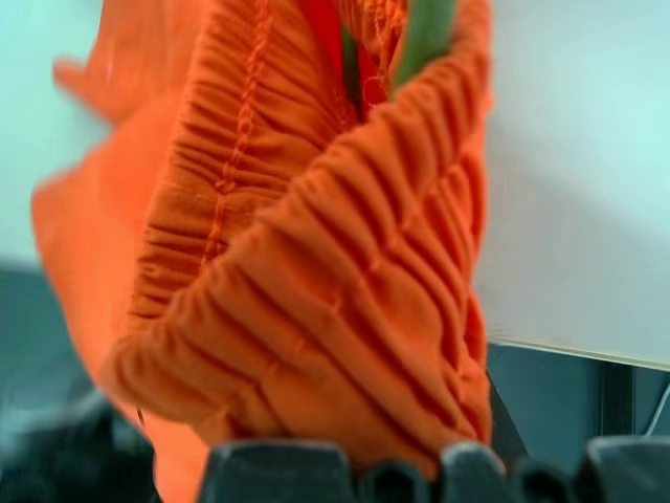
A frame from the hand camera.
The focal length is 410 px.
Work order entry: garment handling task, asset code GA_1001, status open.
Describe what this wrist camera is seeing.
A bright orange piece of fabric with a gathered, elastic-looking edge fills the middle of the view, with something green showing inside its opening. Dark gripper parts run along the bottom edge. Behind the fabric are a pale flat surface and a darker bluish-grey area.
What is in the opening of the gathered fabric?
Something green
From the camera's point of view, is the spot at (109, 249) more than 40 centimeters away? Return a boolean.
false
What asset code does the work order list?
GA_1001
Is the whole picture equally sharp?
No, the gathered folds in the middle are fairly clear, while the left side and the gripper at the bottom are blurry.
What's the distance to the bunched elastic waistband located at (344, 313) from the camera position, in centimetres? Round it.
about 8 centimeters
